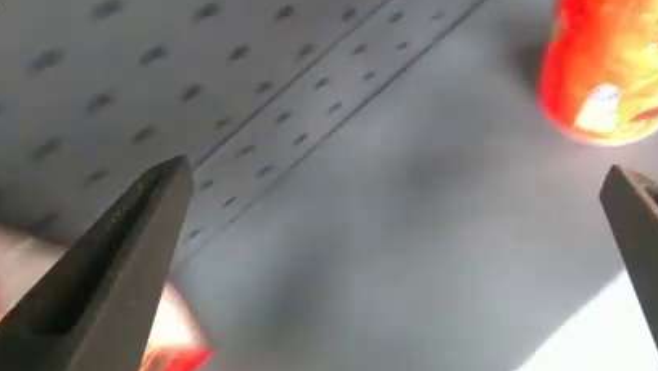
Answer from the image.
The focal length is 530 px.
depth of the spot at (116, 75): 17.9 cm.
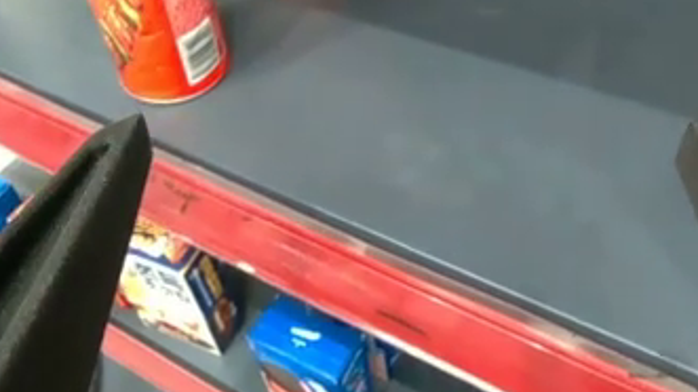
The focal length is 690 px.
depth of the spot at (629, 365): 26.6 cm.
